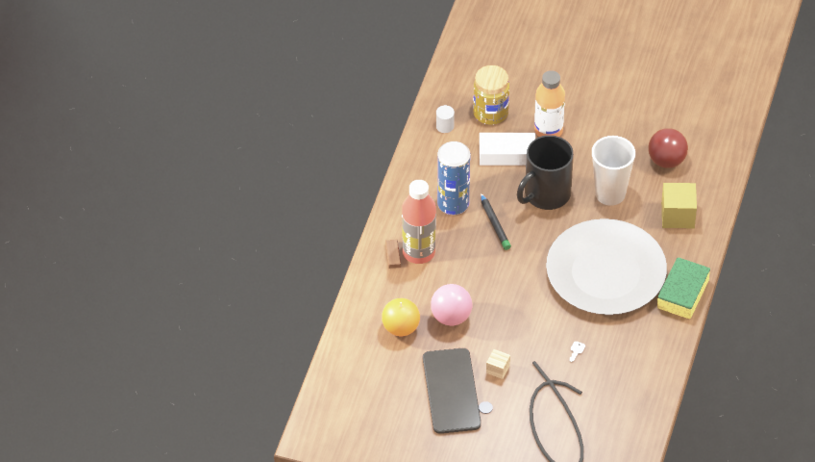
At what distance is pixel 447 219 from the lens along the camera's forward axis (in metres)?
5.026

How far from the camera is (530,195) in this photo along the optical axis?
5.020m

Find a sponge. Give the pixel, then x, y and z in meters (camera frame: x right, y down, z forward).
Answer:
(683, 288), at (0.446, 0.092, 4.895)

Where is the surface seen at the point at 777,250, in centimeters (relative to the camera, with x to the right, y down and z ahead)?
(75.3, 4.0, 616.7)

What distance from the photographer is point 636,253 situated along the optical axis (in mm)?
4972

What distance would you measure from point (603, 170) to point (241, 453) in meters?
1.223

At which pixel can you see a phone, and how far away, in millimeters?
[452,391], 4800 millimeters

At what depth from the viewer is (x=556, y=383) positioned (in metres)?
4.814

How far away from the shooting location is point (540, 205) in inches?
198.15

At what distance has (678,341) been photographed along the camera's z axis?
4870mm

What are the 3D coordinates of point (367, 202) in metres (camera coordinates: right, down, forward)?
(-0.082, -0.058, 6.248)

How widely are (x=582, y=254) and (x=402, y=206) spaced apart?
0.315 metres

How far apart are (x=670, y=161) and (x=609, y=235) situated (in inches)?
6.80

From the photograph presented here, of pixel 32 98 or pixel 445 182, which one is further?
pixel 32 98

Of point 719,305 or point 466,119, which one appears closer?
point 466,119

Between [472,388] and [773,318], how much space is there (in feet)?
4.617

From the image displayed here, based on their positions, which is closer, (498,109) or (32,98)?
(498,109)

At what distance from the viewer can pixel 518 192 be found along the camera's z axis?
4.979 meters

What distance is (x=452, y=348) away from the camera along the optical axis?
485.3 cm
